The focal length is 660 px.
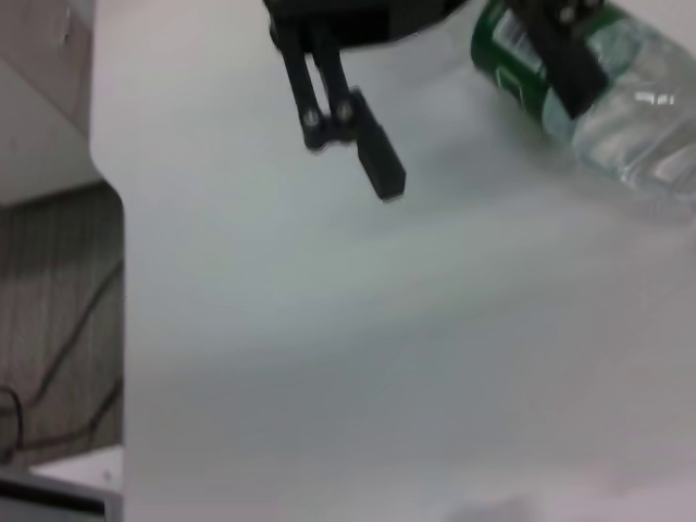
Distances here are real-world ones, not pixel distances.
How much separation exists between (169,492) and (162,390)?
4.8 cm

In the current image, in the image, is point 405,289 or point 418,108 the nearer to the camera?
point 405,289

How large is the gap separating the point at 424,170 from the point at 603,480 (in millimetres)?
166

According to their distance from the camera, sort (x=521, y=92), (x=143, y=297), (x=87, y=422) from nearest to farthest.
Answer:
(x=521, y=92), (x=143, y=297), (x=87, y=422)

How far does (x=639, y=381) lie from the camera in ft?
0.854

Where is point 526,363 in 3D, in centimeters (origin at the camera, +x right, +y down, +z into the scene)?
(7.2, 4.2, 27.6)

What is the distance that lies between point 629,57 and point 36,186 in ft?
5.104

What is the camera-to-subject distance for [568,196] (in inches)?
12.08

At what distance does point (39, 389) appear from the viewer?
4.530 ft

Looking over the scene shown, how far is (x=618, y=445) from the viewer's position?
0.252 m

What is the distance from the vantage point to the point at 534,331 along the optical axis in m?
0.282

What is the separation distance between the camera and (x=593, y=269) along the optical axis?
0.942ft

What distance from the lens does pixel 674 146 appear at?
0.855 ft

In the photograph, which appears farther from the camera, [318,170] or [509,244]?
[318,170]

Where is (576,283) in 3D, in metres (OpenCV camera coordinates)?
(0.096, 0.009, 0.286)

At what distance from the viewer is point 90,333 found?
1.409m

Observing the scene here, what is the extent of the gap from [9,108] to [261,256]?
1.199 meters
